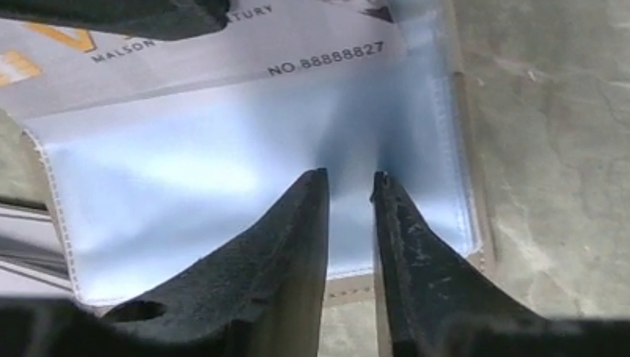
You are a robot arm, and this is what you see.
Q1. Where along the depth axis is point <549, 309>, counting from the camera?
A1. 0.17 m

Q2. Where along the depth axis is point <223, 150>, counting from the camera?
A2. 0.16 m

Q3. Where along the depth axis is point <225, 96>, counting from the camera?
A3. 0.15 m

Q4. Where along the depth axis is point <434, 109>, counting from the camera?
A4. 0.14 m

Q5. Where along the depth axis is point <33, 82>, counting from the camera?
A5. 0.15 m

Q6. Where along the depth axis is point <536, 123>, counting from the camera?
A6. 0.14 m

